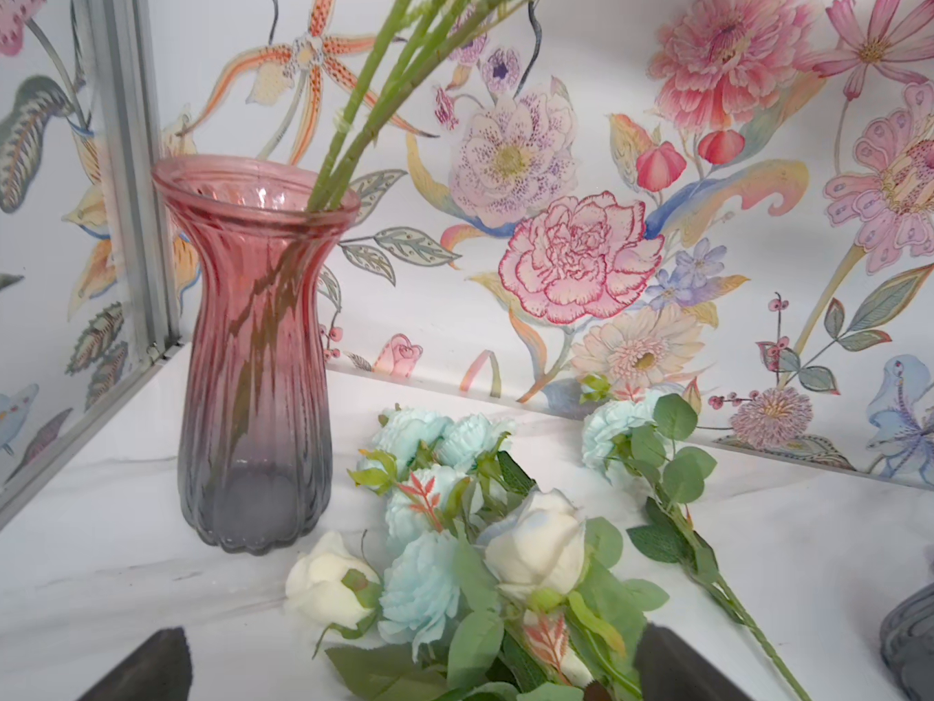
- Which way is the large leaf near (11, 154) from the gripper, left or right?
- Left
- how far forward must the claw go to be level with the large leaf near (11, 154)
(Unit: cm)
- 30.7 centimeters
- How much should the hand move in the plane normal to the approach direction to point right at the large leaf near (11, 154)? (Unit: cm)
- 29.0 centimeters to the left, 8.3 centimeters up
